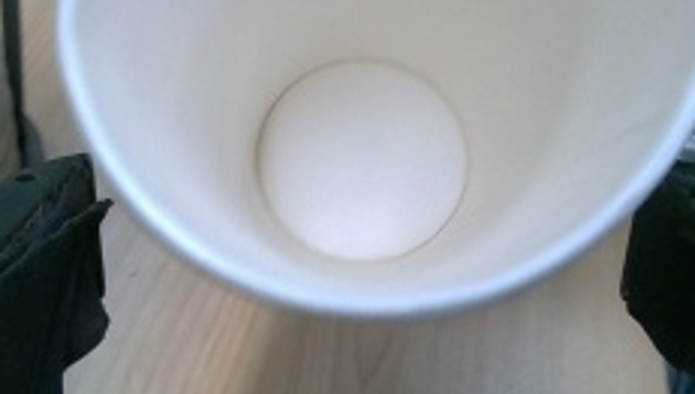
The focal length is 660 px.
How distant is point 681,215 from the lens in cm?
9.0

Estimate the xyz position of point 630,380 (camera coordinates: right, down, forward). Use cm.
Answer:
(11.6, 7.5, 28.0)

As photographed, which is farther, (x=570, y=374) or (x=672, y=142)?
(x=570, y=374)

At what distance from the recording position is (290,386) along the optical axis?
23.6 centimetres

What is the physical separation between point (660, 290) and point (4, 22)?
0.663 ft

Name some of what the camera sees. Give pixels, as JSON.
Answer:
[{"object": "empty cup", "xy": [368, 46]}]

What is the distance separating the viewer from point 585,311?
293 mm

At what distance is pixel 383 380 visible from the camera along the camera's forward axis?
24.8 centimetres

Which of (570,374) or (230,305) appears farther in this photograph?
(570,374)

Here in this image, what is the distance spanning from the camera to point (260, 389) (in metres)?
0.232

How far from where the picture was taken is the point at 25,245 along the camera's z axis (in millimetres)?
74

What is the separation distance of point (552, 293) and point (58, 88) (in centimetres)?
23.6

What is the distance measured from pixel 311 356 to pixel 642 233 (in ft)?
0.547

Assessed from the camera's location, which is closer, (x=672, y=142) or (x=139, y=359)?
(x=672, y=142)

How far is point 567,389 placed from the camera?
26.9 centimetres

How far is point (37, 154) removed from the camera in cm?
24.9

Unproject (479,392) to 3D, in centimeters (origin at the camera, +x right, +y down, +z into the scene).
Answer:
(5.0, 7.5, 25.7)

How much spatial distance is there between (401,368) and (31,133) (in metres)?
0.172
